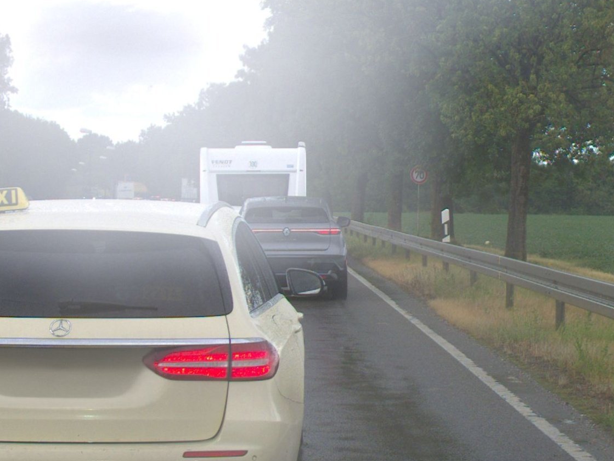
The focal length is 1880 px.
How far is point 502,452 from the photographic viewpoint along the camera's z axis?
1122 cm

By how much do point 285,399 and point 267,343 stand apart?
0.88 feet

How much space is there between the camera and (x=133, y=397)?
23.1ft

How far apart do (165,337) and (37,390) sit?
1.73 feet

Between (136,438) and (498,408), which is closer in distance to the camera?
(136,438)

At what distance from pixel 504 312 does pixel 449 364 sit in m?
5.91

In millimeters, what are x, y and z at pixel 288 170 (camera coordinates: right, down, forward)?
(-398, -1266, 39835)

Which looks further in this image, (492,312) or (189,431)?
(492,312)

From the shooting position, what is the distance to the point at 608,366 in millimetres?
15288

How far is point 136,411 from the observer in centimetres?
699

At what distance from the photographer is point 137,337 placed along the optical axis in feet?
23.0

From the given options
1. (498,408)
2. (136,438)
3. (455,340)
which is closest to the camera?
(136,438)

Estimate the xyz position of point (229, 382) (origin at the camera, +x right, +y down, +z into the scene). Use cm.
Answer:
(-29, 57, 703)

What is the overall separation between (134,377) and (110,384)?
0.45 feet

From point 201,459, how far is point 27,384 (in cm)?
70

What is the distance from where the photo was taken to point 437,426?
12.8 meters

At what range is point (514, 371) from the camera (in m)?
16.1

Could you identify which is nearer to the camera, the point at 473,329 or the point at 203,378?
the point at 203,378

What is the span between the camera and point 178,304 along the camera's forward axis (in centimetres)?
706

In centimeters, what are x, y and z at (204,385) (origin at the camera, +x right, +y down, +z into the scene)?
(-38, 58, 706)

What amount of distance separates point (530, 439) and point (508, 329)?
8.26 metres

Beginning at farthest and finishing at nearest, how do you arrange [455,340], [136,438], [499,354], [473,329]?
[473,329]
[455,340]
[499,354]
[136,438]

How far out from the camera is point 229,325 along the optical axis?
6968 millimetres
